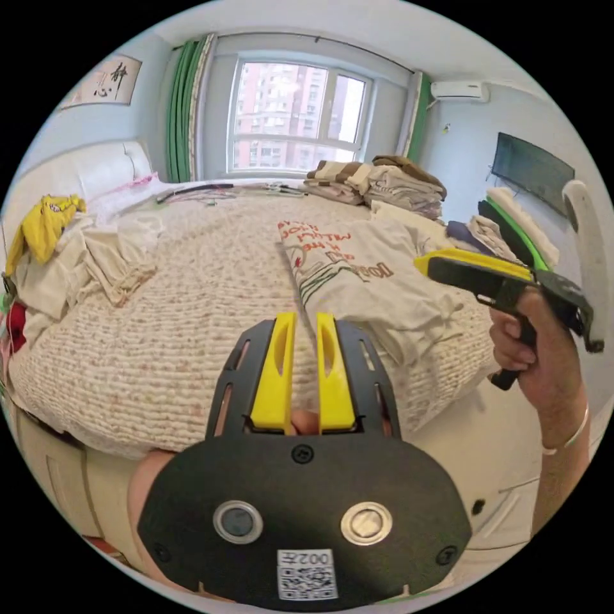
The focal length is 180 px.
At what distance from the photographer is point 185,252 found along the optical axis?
36.1 centimetres

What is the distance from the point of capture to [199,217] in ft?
1.818

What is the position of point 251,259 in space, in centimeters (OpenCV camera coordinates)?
(-12.3, -11.2, 35.3)

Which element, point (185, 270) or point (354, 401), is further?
point (185, 270)

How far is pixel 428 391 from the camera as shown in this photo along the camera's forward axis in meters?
0.225

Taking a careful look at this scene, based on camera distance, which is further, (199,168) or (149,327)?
(199,168)

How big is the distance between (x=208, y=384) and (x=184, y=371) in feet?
0.118

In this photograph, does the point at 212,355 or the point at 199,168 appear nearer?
the point at 212,355

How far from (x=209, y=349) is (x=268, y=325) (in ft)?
0.447

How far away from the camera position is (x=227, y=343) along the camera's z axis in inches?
8.01

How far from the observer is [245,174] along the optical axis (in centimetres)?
193.7

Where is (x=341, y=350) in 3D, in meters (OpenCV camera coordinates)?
(0.016, 0.019, 0.091)

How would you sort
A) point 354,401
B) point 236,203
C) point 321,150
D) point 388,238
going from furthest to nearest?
point 321,150, point 236,203, point 388,238, point 354,401

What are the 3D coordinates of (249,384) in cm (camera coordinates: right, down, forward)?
(-2.7, 3.1, 7.2)

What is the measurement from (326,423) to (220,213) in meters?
0.787

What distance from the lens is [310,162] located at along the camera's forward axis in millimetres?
2167

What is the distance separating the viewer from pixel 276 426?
60mm

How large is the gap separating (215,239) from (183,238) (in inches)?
4.05

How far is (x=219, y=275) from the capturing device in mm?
299

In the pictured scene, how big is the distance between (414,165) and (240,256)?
889 millimetres

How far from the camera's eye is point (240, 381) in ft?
0.239

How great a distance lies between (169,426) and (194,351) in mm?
98

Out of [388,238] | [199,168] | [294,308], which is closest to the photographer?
[294,308]
